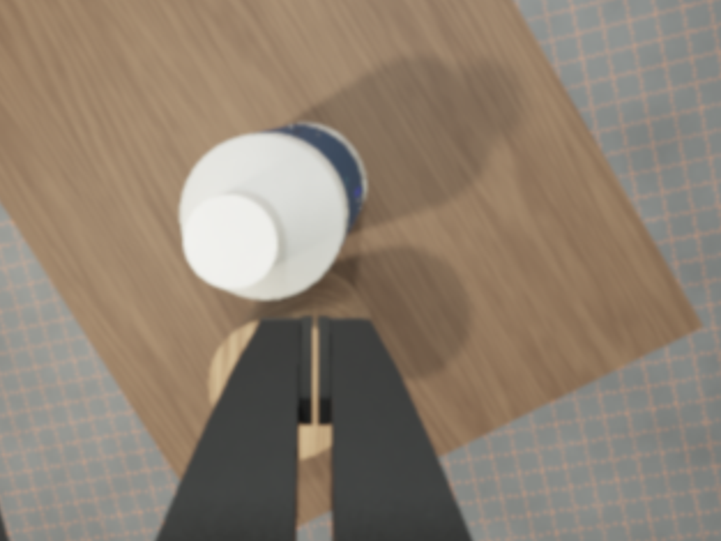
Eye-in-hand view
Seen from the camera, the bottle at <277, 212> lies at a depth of 23.8cm.
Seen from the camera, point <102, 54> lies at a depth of 35.8cm.
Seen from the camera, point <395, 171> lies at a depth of 35.9cm.
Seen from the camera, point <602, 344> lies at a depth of 37.1cm.
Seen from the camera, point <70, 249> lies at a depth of 38.5cm.
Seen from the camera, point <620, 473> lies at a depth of 38.7cm.
